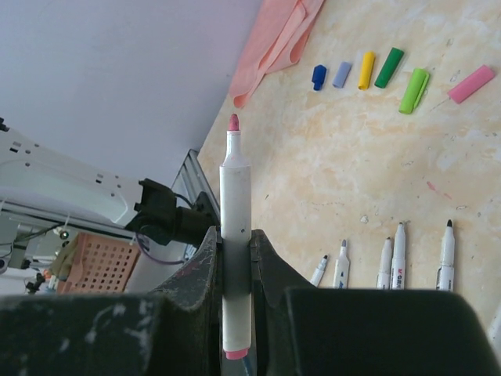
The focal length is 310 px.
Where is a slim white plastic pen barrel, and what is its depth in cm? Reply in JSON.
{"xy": [236, 168], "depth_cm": 11.6}
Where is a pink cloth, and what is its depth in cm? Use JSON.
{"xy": [274, 48], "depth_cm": 56.3}
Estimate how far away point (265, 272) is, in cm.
8.9
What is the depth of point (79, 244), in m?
0.825
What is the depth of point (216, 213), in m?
0.578
